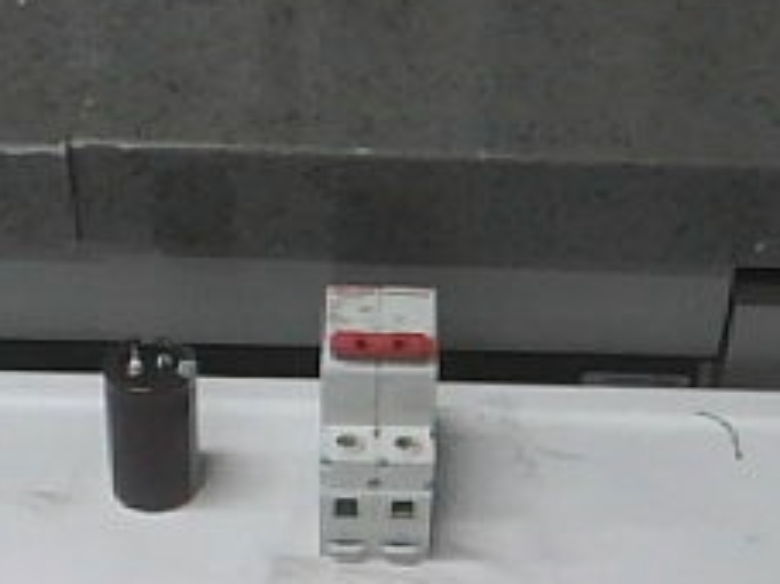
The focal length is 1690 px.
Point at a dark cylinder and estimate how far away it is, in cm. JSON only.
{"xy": [149, 372], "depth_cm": 53.3}
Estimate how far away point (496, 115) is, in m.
0.573
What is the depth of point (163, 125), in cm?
56.6
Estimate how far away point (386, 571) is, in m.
0.535
